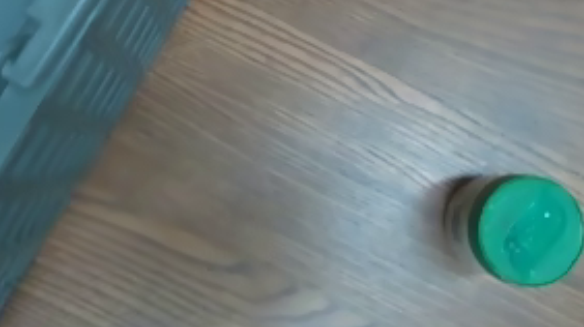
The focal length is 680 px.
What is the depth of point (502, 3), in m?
0.50
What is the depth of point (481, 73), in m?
0.49
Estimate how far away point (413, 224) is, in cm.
47.5
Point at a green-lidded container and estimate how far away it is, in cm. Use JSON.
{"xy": [512, 214], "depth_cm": 39.5}
